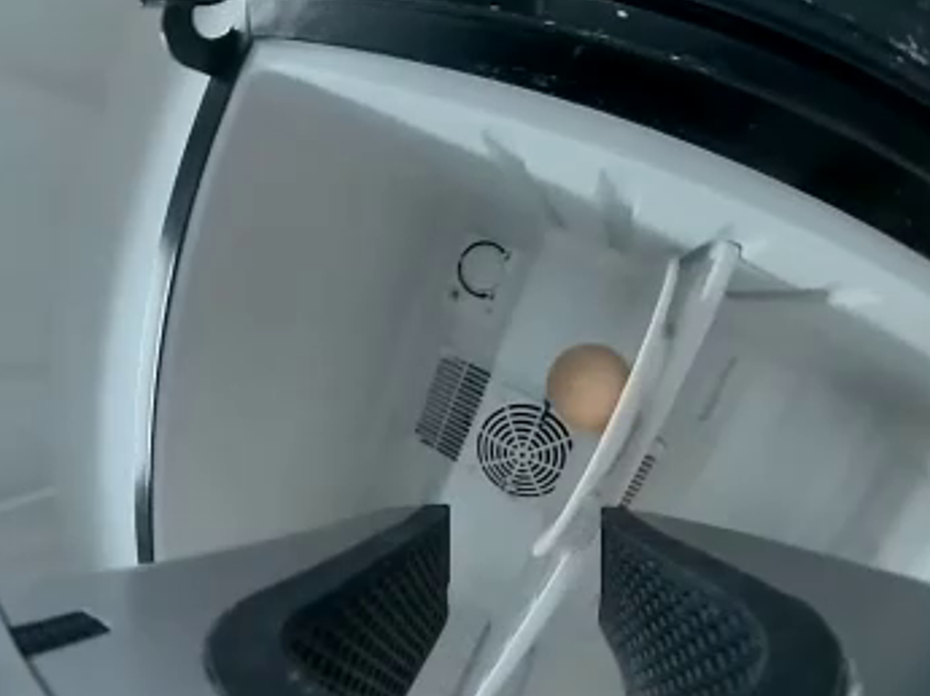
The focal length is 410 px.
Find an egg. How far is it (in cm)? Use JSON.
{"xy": [583, 384], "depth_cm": 17.7}
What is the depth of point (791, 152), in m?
0.084
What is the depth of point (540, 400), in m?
0.323
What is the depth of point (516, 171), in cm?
15.2
